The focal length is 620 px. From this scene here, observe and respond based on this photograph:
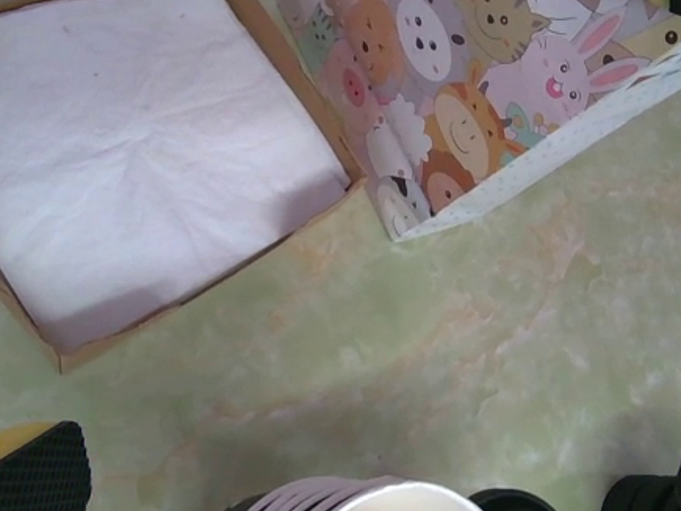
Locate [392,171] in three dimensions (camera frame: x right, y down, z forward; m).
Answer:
(0.036, -0.058, 0.424)

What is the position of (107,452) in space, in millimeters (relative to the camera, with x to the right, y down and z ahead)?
(-127, 107, 349)

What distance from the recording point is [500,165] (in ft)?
1.094

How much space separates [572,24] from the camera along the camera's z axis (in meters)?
0.258

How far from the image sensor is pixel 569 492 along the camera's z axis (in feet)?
1.474

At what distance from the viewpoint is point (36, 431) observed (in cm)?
8.9

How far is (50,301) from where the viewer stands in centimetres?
33.2

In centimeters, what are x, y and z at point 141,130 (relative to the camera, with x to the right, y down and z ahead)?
(-12.0, -7.6, 37.6)

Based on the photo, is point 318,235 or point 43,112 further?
point 318,235

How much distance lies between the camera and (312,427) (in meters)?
0.394

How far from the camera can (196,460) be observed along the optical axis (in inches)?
14.35

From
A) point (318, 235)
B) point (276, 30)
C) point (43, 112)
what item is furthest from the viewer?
point (318, 235)

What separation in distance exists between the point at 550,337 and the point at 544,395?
46 millimetres

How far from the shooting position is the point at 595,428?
1.555 ft

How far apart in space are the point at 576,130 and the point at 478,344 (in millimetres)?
195

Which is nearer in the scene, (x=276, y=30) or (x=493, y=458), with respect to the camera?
(x=276, y=30)

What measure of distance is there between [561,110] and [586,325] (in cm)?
26.8

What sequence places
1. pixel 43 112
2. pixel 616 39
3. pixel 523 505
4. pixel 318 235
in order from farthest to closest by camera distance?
pixel 318 235
pixel 43 112
pixel 523 505
pixel 616 39

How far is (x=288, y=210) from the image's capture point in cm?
40.1

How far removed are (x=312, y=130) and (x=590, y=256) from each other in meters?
0.274

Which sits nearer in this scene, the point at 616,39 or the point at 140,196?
the point at 616,39

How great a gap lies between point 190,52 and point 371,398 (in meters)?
0.258

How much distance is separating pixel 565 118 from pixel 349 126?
199 mm
